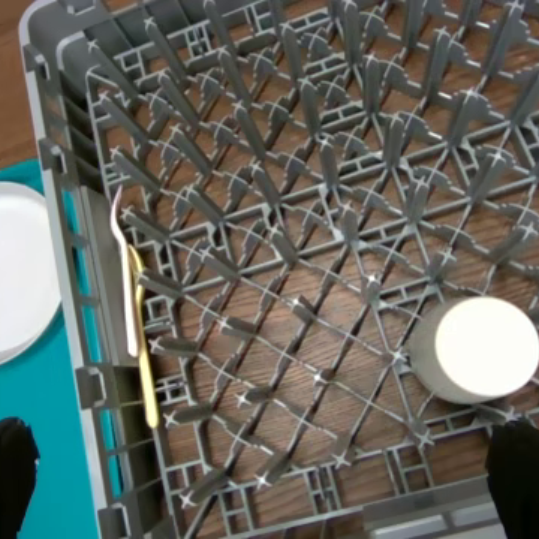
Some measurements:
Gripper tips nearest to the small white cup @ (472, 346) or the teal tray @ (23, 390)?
Looks like the small white cup.
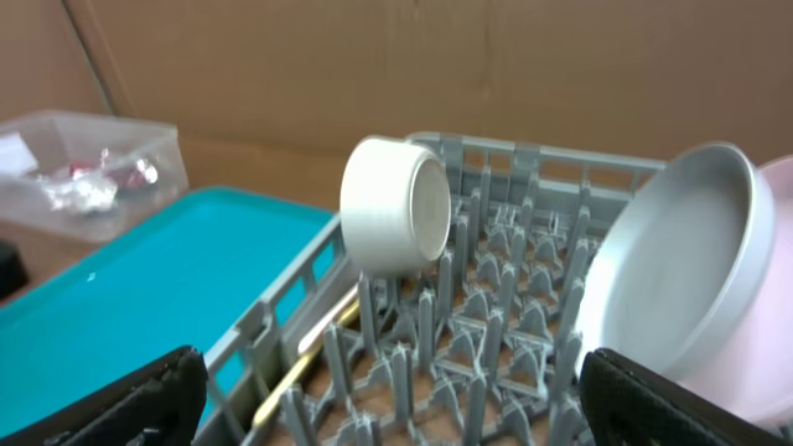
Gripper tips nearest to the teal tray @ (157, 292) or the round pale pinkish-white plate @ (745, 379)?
Looks like the round pale pinkish-white plate.
